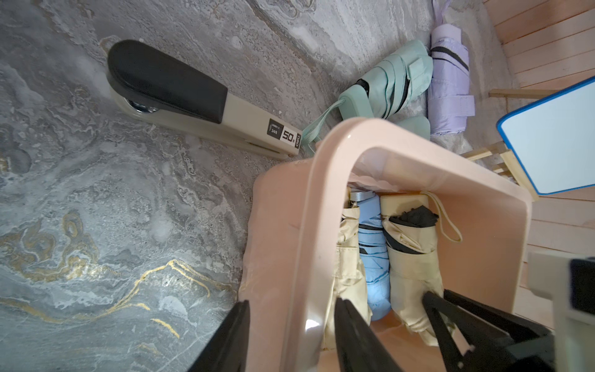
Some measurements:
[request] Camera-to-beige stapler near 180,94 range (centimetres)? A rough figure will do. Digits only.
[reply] 13
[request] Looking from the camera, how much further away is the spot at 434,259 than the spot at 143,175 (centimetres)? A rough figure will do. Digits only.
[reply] 6
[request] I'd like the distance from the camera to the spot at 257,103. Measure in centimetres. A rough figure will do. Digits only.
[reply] 21
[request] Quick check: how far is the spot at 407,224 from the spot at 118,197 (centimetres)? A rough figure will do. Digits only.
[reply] 28
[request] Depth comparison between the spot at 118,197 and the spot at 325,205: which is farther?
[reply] spot at 118,197
